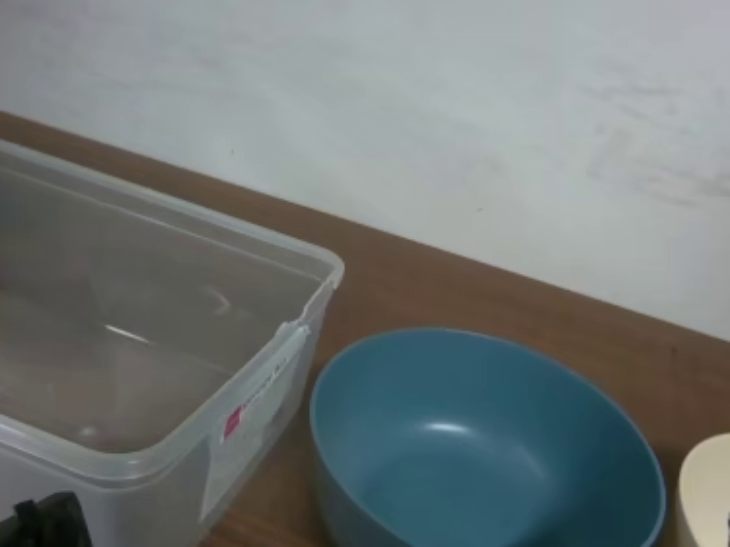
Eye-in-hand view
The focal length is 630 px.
distance camera to point column 468, row 145	0.598 m
camera range to point column 464, row 160	0.606 m
point column 705, row 384 rearward offset from point column 240, row 493	0.193 m
sensor-to-point column 631, row 255 distance	0.592 m
point column 668, row 351 depth (from camera)	0.550 m
point column 512, row 63 camera range	0.558 m
est. distance point column 512, row 63 to point column 631, row 255	0.212 m
